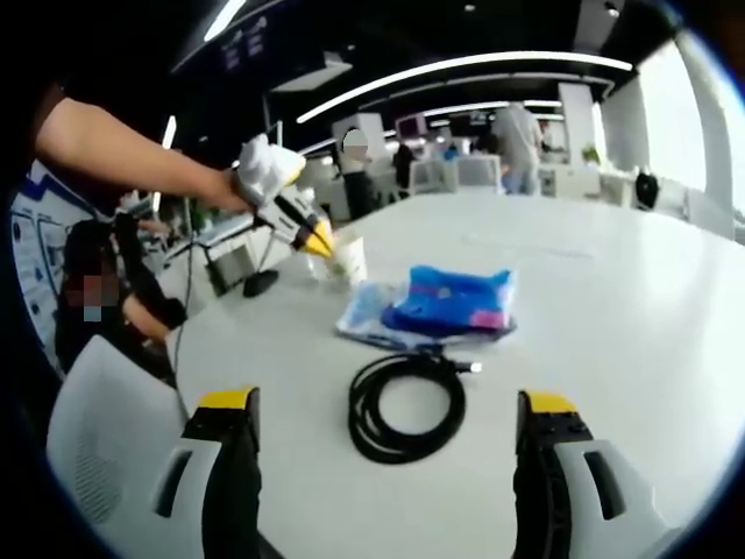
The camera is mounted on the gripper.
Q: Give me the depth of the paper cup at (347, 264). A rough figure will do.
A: 39 centimeters
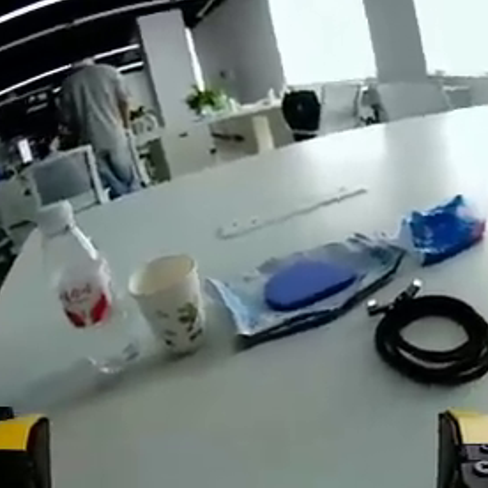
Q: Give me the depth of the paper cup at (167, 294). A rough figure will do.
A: 33 centimeters
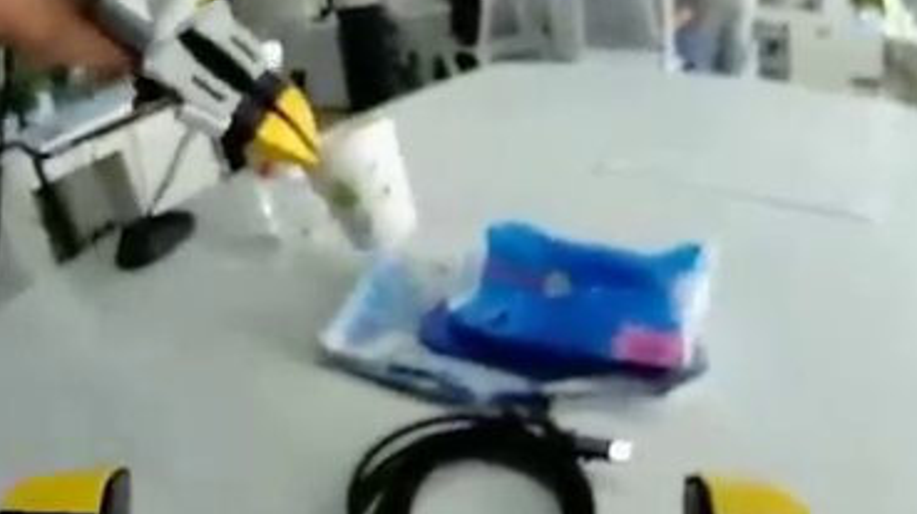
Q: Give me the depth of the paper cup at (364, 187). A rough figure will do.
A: 36 centimeters
